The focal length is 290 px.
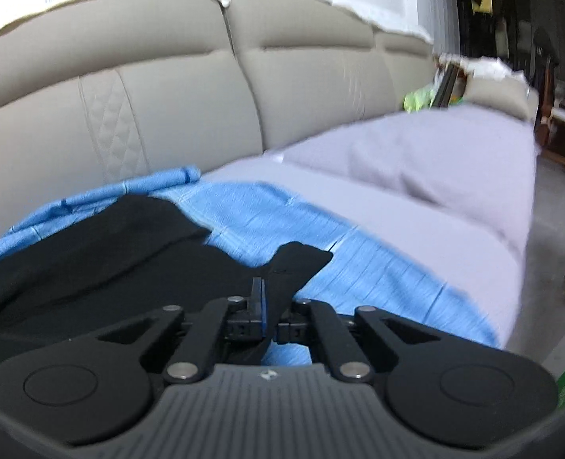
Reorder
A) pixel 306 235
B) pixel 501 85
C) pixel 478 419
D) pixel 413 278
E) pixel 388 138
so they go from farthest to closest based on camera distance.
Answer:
pixel 501 85 > pixel 388 138 > pixel 306 235 > pixel 413 278 > pixel 478 419

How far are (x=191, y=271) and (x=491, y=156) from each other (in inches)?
27.70

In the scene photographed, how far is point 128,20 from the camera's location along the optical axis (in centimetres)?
40.7

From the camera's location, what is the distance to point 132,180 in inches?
16.81

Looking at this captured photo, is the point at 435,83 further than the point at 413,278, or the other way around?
the point at 435,83

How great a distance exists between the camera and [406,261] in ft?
0.819

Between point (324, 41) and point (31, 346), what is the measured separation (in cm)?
95.1

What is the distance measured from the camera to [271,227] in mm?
319

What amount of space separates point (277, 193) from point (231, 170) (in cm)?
19.5

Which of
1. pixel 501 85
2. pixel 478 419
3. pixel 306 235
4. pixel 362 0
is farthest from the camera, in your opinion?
pixel 362 0

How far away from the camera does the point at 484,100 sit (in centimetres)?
102.0

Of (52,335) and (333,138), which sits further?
(333,138)

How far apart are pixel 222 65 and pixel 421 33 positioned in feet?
4.166

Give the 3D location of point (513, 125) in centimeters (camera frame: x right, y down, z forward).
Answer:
(92.6, -39.3, 85.1)

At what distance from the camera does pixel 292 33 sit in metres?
0.672

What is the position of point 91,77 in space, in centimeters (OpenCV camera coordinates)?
(-33.7, -26.7, 39.2)

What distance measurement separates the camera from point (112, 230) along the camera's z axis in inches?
11.18

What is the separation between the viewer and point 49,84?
1.146 feet

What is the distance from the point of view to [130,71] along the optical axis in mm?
430

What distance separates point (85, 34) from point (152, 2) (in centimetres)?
16.3

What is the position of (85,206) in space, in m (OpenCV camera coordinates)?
(-0.304, -0.032, 0.383)

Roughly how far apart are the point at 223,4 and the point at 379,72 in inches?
24.14

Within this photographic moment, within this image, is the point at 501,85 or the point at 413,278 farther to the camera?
the point at 501,85
